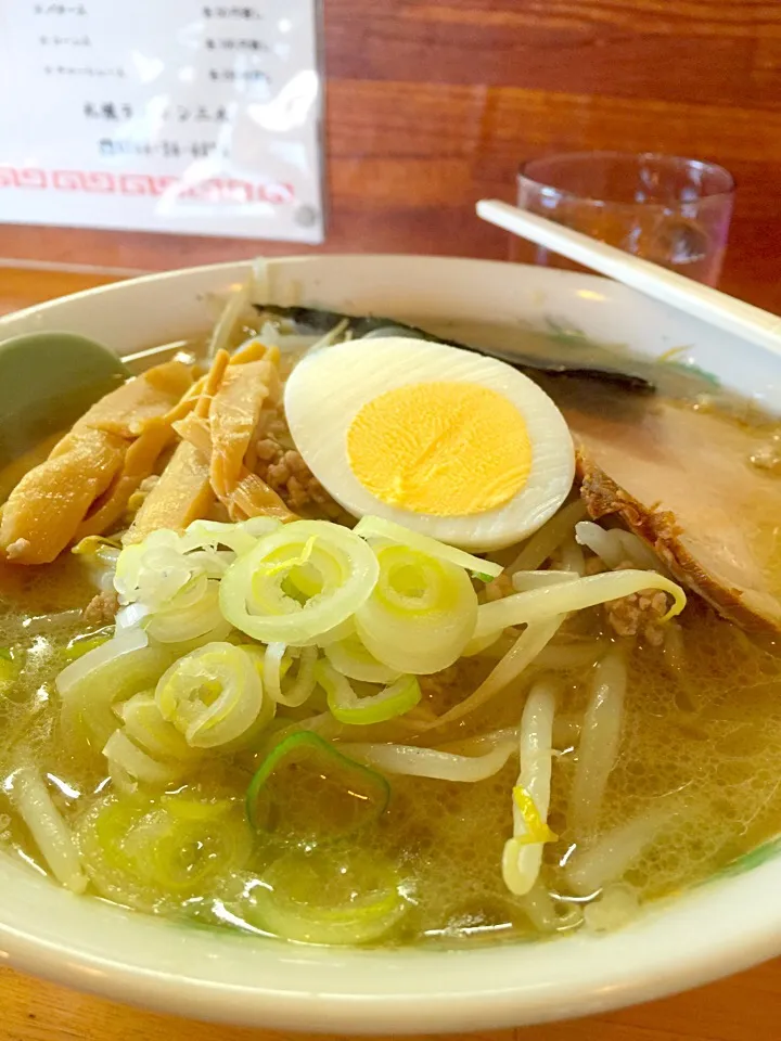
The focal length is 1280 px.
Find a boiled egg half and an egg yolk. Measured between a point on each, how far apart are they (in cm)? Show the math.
Boiled egg half: at (432, 439), depth ≈ 22.8 cm
Egg yolk: at (440, 448), depth ≈ 22.6 cm
Difference in the image plane ≈ 0.2 cm
Depth difference = 22.8 - 22.6 = 0.2 cm
Straight-line distance = √(difference in the image plane² + depth difference²) = √(0.2² + 0.2²) = 0.3 cm
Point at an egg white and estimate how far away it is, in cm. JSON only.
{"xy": [401, 367], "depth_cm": 24.3}
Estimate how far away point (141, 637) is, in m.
0.195
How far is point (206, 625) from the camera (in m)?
0.192
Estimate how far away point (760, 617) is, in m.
0.209
